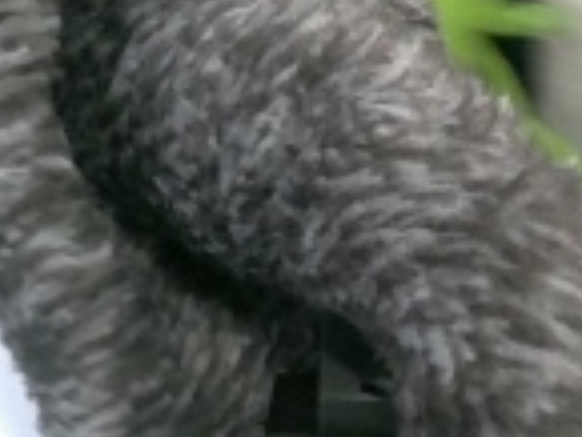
Prompt: Distance of the grey toy near 335,138 from the lens?
Response: 8.3 cm

Prompt: Estimate the real-world distance between pixel 106,230 and the grey toy near 335,138.
Response: 2.9 cm

Prompt: Compared with pixel 106,230, is pixel 467,226 farther from the camera?
Response: no

